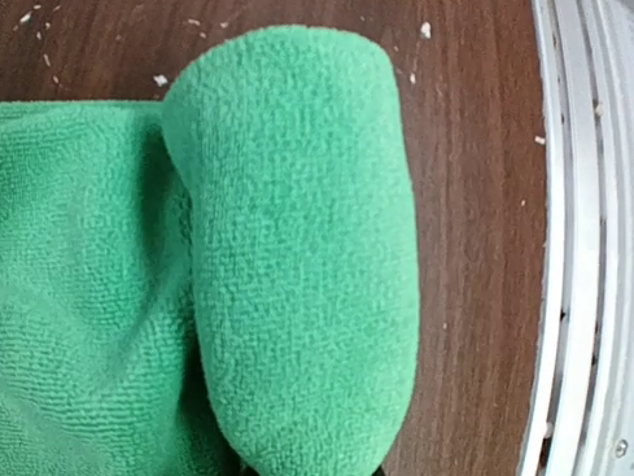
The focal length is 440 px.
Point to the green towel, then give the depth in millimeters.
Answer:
[284, 282], 70 millimeters

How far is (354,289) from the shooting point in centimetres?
7.2

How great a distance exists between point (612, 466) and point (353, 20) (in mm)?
248

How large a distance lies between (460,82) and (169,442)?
0.507 feet

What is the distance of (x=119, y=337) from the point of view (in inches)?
3.47

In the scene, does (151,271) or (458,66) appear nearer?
(151,271)

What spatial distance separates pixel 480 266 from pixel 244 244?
10.7 centimetres

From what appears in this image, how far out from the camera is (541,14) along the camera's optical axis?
18.4 centimetres

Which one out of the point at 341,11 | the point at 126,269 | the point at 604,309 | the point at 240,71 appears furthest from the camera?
the point at 604,309

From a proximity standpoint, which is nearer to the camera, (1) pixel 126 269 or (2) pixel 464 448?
(1) pixel 126 269

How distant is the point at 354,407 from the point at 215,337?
2.7 centimetres

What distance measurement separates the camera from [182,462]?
0.09 meters

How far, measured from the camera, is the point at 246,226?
6.9cm

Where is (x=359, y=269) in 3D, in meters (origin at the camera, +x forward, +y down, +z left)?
(0.072, 0.005, -0.007)

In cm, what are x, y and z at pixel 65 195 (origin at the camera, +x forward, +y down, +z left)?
(8.8, -1.0, 5.8)

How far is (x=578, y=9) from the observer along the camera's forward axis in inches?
7.88

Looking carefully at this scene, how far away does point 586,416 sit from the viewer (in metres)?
0.17

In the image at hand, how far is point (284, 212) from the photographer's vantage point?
0.229ft
